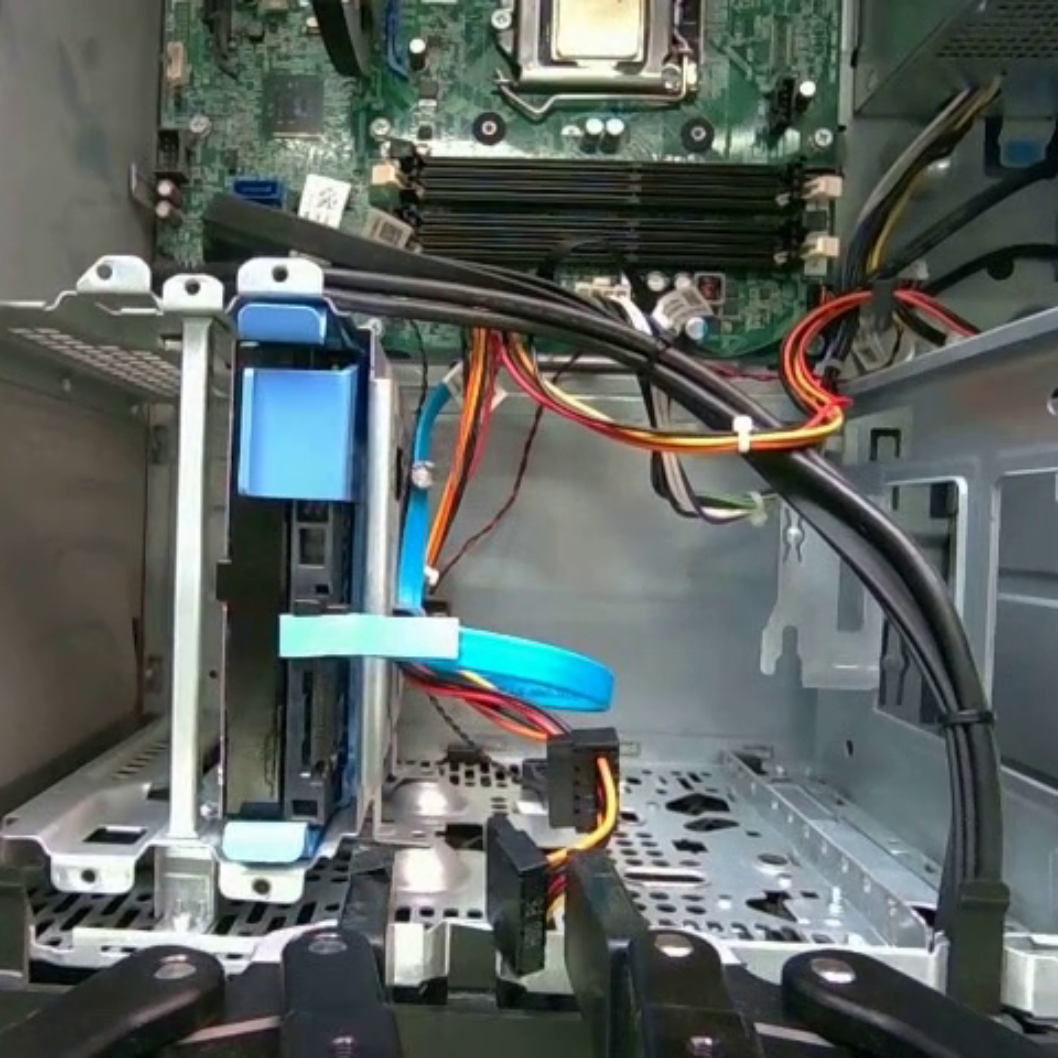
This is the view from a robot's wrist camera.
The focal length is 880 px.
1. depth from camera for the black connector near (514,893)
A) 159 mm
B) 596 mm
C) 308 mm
A
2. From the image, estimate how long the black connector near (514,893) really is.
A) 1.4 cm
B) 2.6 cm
B
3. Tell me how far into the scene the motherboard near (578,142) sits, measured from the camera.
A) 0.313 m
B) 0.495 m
A
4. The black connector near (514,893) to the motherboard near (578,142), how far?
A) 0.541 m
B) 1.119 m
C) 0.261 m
C
